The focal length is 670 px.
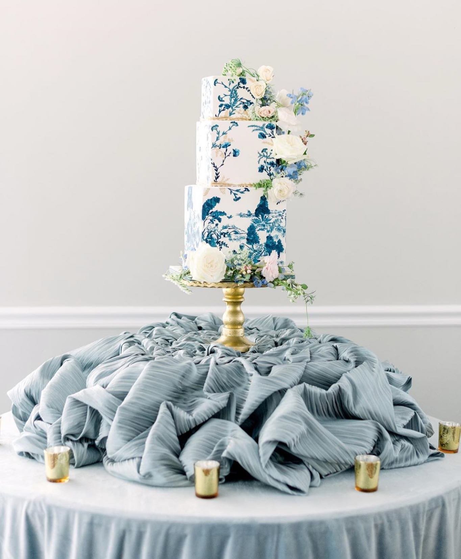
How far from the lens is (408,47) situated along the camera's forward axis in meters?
2.70

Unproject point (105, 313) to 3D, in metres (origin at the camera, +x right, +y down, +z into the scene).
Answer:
(-0.49, 0.14, 2.65)

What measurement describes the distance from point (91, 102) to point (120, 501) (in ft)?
5.97

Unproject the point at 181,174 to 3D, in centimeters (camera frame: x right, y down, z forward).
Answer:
(-19, -41, 264)

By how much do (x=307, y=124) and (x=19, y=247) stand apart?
1.24 m

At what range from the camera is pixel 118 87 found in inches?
103

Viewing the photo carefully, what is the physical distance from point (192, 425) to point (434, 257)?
1772mm

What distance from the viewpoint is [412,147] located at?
2730 millimetres

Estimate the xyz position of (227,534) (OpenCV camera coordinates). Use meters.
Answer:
(0.00, 0.43, 1.12)

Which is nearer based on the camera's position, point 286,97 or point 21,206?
point 286,97

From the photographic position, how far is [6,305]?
8.73 ft

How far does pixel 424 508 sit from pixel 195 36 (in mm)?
2005

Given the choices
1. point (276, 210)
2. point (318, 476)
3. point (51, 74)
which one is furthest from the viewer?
point (51, 74)

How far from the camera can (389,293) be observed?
2.76m

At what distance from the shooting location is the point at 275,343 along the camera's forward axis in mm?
1792

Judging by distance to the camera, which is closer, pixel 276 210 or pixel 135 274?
pixel 276 210

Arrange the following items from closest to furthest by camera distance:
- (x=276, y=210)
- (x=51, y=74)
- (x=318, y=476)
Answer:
(x=318, y=476)
(x=276, y=210)
(x=51, y=74)

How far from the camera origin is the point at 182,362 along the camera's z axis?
1442 millimetres

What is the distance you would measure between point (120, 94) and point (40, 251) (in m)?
0.69

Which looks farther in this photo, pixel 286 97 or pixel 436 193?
pixel 436 193

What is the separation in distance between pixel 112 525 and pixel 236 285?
67 centimetres

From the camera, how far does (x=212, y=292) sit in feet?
8.81

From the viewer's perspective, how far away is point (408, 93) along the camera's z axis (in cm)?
271
